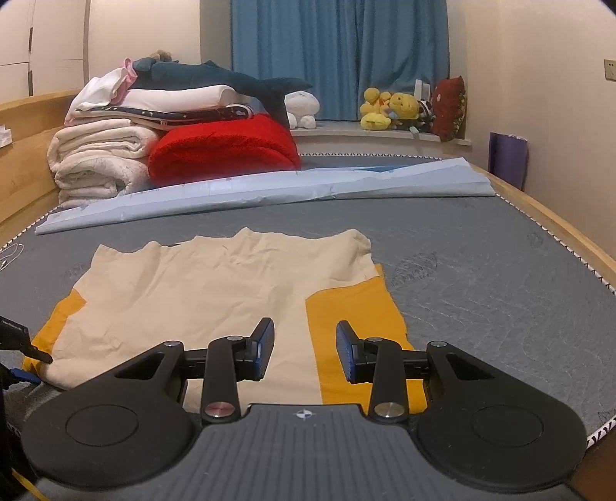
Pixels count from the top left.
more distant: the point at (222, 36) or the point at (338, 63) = The point at (338, 63).
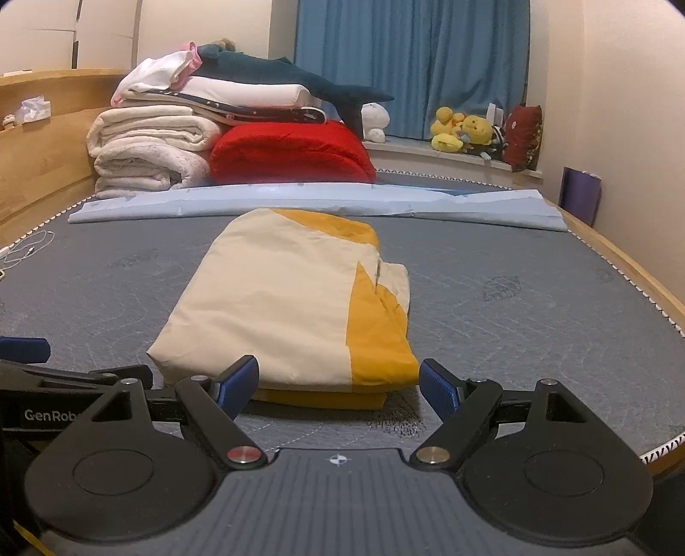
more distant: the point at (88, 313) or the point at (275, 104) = The point at (275, 104).
